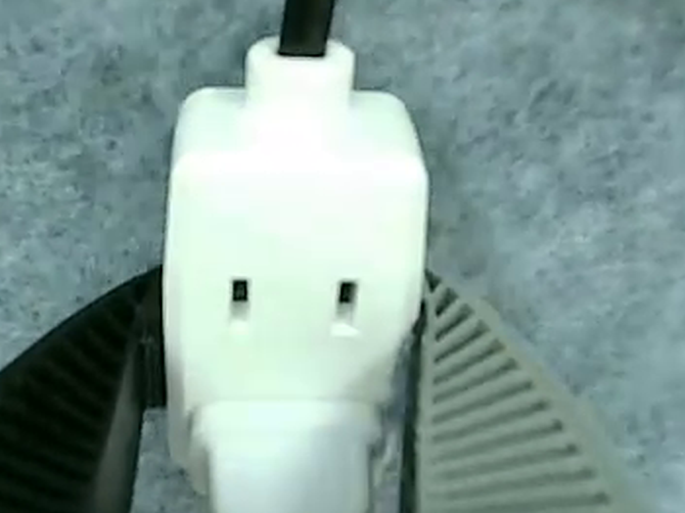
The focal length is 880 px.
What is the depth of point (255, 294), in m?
0.104
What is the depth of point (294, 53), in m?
0.100
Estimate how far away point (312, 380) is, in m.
0.108
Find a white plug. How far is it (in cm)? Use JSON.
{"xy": [298, 171], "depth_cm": 9.9}
